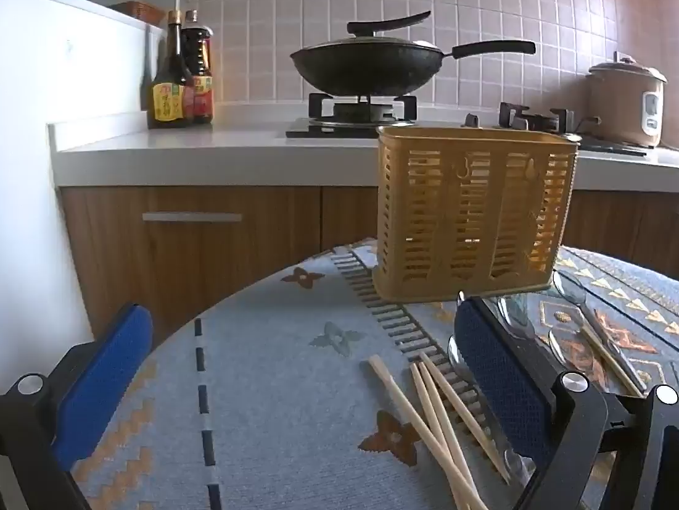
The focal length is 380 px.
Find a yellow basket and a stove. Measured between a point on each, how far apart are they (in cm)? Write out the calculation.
Yellow basket: pixel (473, 205), depth ≈ 29.2 cm
Stove: pixel (353, 119), depth ≈ 71.9 cm
Difference across the image ≈ 16.5 cm
Depth difference = 71.9 - 29.2 = 42.7 cm
Straight-line distance = sqrt(difference across the image^2 + depth difference^2) = sqrt(16.5^2 + 42.7^2) = 45.8 cm
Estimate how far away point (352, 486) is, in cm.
15.2
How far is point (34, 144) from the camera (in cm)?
43.5
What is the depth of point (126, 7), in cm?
76.8
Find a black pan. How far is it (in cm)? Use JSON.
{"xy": [364, 63], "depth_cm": 63.4}
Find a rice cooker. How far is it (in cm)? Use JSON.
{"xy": [613, 80], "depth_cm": 80.0}
